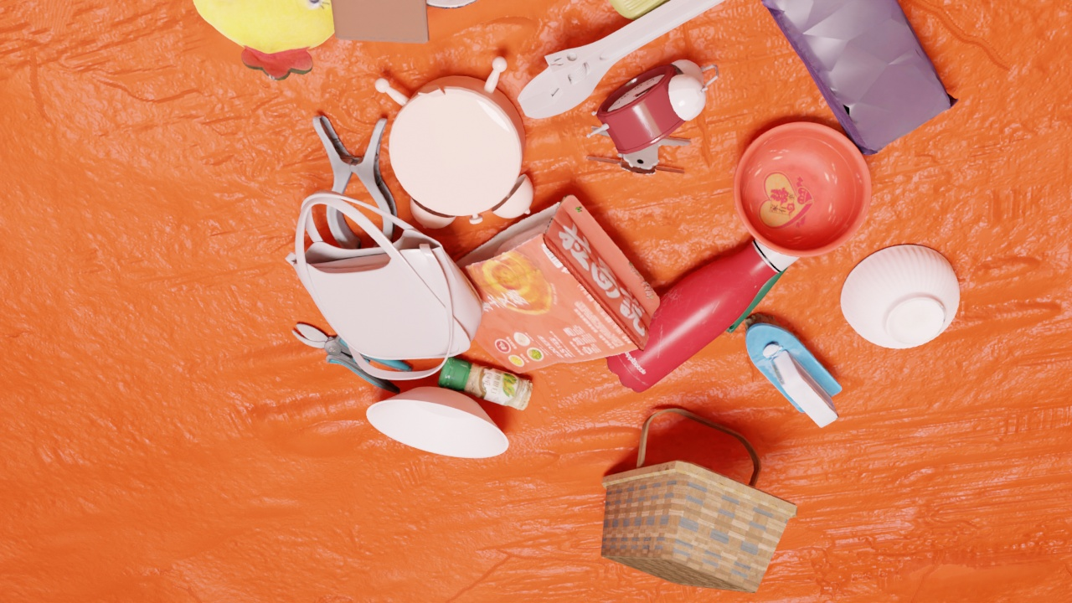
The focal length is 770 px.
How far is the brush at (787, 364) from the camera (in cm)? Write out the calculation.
Opposite edges: (745, 320), (837, 418)
Real size parallel to the image plane ≈ 14.9 cm
Size in pixels = √((837 - 745)² + (418 - 320)²) = 134 px
Depth = focal length · real size / size in pixels = 770 · 14.9 / 134 = 85.6 cm
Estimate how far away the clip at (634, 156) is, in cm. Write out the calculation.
Opposite edges: (587, 158), (684, 170)
Real size parallel to the image plane ≈ 9.7 cm
Size in pixels = √((684 - 587)² + (170 - 158)²) = 98 px
Depth = focal length · real size / size in pixels = 770 · 9.7 / 98 = 76.2 cm
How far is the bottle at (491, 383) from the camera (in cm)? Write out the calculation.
Opposite edges: (440, 371), (530, 396)
Real size parallel to the image plane ≈ 11.2 cm
Size in pixels = √((530 - 440)² + (396 - 371)²) = 93 px
Depth = focal length · real size / size in pixels = 770 · 11.2 / 93 = 92.7 cm
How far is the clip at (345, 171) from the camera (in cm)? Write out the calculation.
Opposite edges: (324, 115), (339, 245)
Real size parallel to the image plane ≈ 13.8 cm
Size in pixels = √((339 - 324)² + (245 - 115)²) = 131 px
Depth = focal length · real size / size in pixels = 770 · 13.8 / 131 = 81.1 cm
